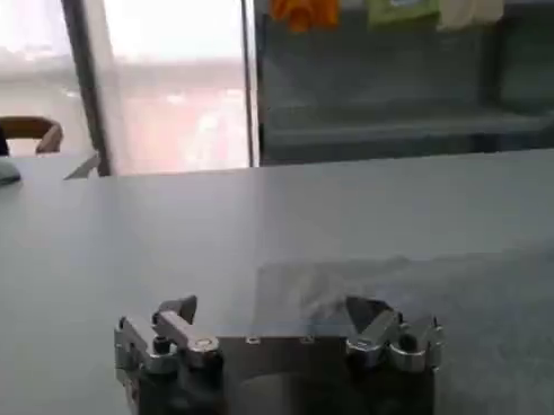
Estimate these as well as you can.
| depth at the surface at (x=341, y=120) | 1.28 meters |
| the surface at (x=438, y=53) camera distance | 1.47 meters |
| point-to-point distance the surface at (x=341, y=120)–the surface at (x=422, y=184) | 0.80 meters |
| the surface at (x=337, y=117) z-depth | 1.30 meters |
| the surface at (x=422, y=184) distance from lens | 0.52 meters |
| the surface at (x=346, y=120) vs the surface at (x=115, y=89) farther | The surface at (x=115, y=89) |
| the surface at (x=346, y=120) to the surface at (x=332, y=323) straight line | 1.09 meters |
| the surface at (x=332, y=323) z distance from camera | 0.26 meters |
